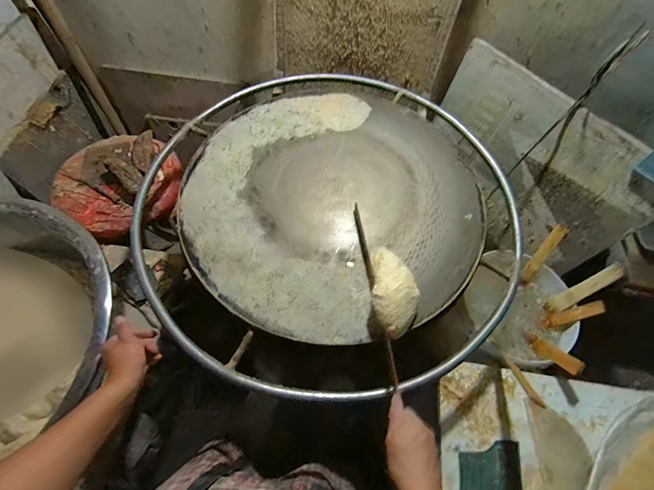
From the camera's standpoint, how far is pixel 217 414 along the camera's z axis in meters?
1.14

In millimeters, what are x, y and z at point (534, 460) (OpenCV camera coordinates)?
(411, 426, 628)

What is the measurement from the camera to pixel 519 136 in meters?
0.85

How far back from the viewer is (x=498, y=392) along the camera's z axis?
691 mm

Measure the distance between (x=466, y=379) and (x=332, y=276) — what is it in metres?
0.39

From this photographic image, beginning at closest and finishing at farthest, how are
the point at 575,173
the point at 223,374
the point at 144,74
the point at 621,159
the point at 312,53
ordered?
the point at 223,374, the point at 621,159, the point at 575,173, the point at 312,53, the point at 144,74

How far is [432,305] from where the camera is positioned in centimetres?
57.4

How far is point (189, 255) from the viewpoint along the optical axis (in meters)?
0.58

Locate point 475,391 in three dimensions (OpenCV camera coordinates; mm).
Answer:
(320, 316, 685)

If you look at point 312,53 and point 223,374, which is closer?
point 223,374

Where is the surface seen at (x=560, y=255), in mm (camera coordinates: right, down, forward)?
(674, 31, 916)

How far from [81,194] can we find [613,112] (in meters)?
1.59

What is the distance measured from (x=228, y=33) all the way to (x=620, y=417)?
1381 millimetres

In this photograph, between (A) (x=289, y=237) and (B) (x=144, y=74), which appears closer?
(A) (x=289, y=237)

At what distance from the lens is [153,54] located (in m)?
1.05

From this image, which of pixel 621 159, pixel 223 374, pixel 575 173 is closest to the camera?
pixel 223 374

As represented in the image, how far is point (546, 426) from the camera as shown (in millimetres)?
650

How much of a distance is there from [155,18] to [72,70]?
12.78 inches

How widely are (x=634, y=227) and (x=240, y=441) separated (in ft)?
4.33

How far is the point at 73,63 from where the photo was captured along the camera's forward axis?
101.1 centimetres

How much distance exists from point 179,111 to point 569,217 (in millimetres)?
1317

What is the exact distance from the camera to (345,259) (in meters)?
0.61
